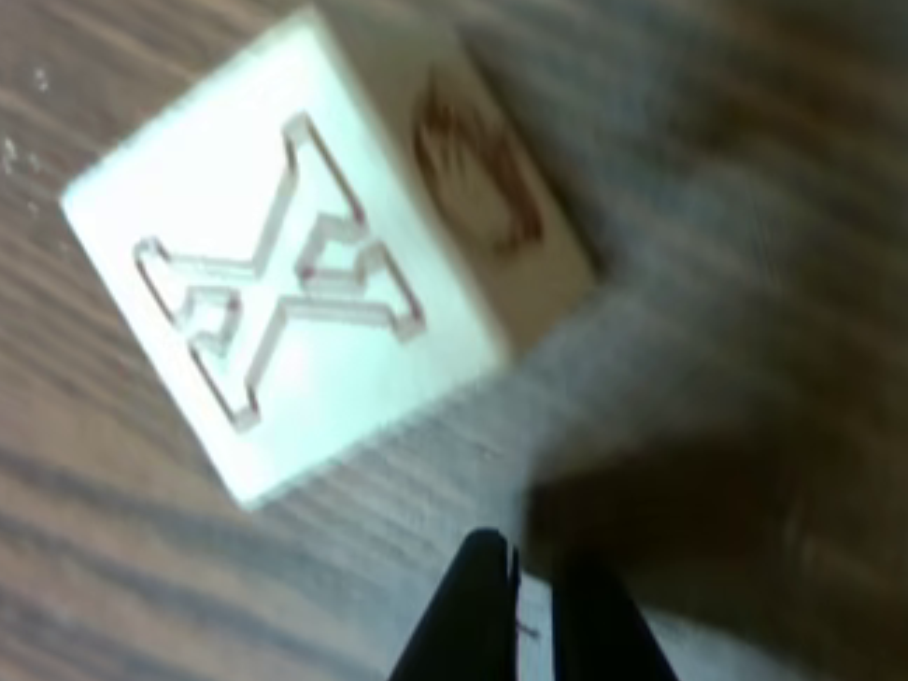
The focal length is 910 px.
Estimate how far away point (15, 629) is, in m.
0.127
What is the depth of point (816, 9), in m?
0.085
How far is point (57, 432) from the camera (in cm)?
11.8
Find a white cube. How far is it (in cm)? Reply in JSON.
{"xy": [320, 222], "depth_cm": 6.9}
